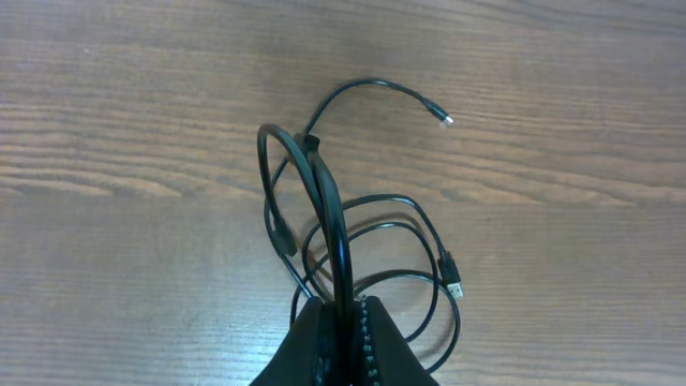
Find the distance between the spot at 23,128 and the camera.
31.1 cm
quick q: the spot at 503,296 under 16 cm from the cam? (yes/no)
No
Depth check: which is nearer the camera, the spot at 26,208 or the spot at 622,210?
The spot at 26,208
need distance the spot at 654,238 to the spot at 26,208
59.8 cm
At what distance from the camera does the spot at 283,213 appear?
32.2 cm
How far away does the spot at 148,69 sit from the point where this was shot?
32.8 cm
